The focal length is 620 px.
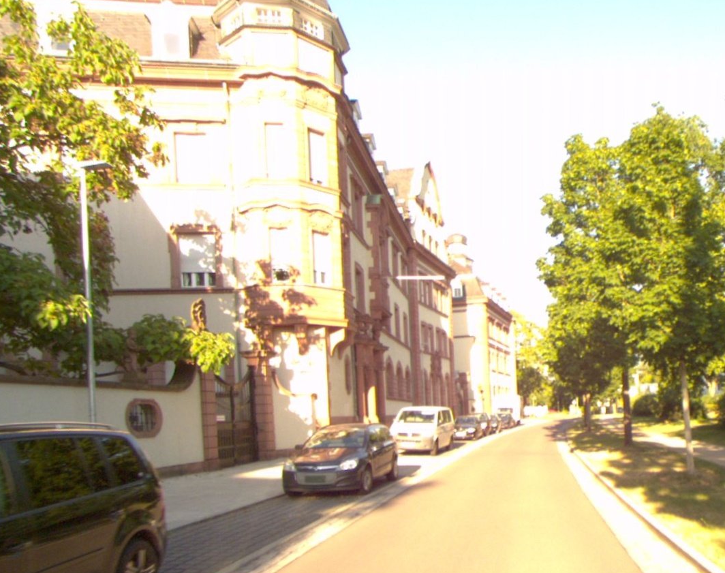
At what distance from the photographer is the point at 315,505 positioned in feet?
40.2

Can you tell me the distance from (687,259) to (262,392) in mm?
16912

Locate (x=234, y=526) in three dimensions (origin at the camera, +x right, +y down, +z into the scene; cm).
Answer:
(-209, 396, 1046)

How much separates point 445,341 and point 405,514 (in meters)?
49.2

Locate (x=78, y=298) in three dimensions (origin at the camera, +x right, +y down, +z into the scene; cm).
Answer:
(-648, 49, 1708)

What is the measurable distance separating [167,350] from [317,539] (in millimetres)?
10106

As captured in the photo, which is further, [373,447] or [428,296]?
[428,296]

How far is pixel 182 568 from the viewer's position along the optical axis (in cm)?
762

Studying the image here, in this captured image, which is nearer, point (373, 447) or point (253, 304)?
point (373, 447)

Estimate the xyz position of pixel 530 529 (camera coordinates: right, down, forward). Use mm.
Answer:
(2339, 3385, 8131)

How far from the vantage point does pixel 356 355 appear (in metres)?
31.1

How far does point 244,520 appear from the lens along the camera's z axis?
10930 millimetres

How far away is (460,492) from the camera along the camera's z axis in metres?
12.8

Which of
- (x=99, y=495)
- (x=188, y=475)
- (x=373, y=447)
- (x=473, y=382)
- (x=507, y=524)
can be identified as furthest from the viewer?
(x=473, y=382)

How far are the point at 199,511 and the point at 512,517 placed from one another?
6439mm

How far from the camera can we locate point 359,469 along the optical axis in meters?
12.6

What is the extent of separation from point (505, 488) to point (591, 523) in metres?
5.60

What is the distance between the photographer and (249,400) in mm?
25973

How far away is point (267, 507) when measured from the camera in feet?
41.2

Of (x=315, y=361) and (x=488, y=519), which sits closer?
(x=488, y=519)

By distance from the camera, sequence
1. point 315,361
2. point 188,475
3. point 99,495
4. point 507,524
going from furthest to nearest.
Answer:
1. point 315,361
2. point 188,475
3. point 507,524
4. point 99,495

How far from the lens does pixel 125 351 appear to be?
677 inches

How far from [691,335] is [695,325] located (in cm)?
19
